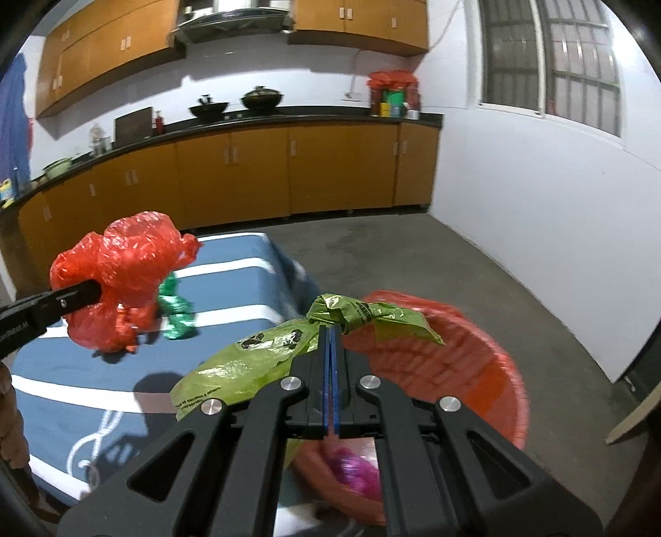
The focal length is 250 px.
> Which sits further from the lens, the spot at (196, 226) or the spot at (191, 388)? Reply in plain English.
The spot at (196, 226) sits farther back.
> Relative to the camera, is the spot at (163, 84) farther off than the spot at (274, 319)? Return a boolean.
true
> At what distance from the camera does the spot at (459, 67) appear? Reply in plain English.
Around 123 cm.
> Could you estimate how far the spot at (205, 188) is from the camera? Reply in plain English.
The depth is 151 cm.
> In this picture, how far from the camera is the spot at (433, 67)? Reply in plain English.
I'd estimate 147 cm.
> The spot at (196, 226) and the spot at (205, 188): distance? Reply in plain English.
About 28 cm apart.
